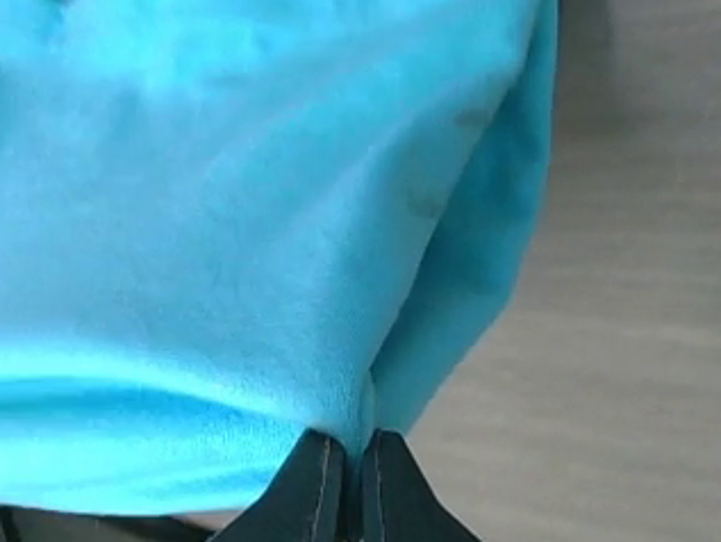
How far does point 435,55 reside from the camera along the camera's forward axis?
0.23 m

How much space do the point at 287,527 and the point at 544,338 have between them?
7.47 inches

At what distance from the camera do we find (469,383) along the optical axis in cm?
29.3

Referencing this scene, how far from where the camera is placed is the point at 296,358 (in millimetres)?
154

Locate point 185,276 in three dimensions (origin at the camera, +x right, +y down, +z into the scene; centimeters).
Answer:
(-3.7, 0.1, 18.9)

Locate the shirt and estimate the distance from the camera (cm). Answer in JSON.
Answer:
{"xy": [210, 237], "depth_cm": 19.8}

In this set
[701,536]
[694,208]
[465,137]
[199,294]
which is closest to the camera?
[199,294]

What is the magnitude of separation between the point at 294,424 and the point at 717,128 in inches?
5.54

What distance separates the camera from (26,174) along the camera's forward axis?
0.27 meters

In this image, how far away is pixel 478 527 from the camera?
308 millimetres

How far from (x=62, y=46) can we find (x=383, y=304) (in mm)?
197

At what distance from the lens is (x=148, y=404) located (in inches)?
6.98

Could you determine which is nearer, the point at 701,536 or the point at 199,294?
the point at 199,294

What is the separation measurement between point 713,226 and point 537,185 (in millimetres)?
47

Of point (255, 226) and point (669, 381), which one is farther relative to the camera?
point (669, 381)

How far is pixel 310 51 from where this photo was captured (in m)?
0.25

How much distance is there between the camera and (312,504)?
0.10m

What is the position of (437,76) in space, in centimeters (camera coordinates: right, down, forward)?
(1.9, -4.7, 22.1)
